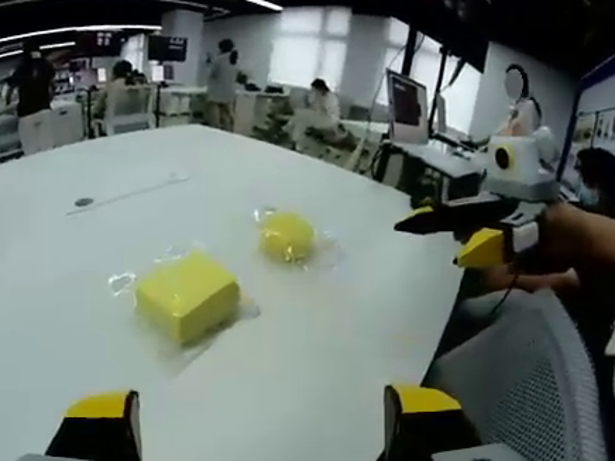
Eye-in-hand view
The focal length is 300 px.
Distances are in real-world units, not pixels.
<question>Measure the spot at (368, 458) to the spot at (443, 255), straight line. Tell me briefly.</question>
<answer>Roughly 0.43 m in a straight line.</answer>
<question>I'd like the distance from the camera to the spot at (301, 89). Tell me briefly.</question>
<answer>The spot at (301, 89) sits about 4.78 m away.</answer>
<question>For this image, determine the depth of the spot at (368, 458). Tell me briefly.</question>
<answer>Somewhere near 0.19 m.</answer>
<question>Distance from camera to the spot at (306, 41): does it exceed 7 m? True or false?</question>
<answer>False</answer>
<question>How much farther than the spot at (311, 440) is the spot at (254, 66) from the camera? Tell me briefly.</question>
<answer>My estimate is 5.12 m.</answer>
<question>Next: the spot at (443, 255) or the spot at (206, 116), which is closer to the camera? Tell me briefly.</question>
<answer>It's the spot at (443, 255).</answer>
